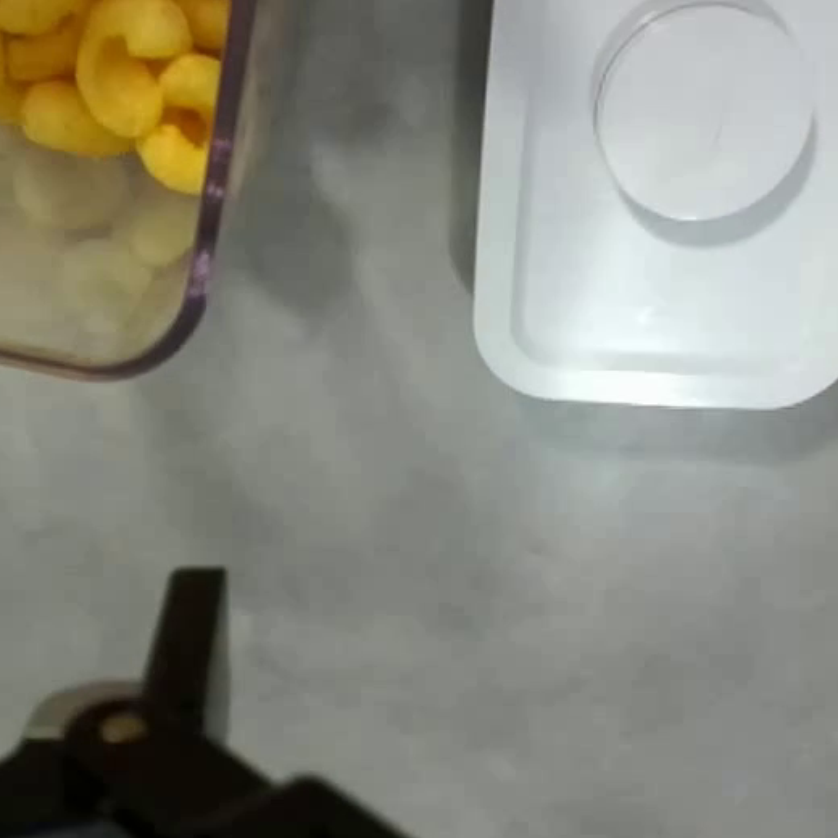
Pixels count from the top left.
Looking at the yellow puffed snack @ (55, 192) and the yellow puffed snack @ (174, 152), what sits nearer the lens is the yellow puffed snack @ (174, 152).
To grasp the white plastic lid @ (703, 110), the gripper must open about 5.7 centimeters.
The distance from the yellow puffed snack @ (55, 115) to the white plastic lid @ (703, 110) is 17.5 centimeters.
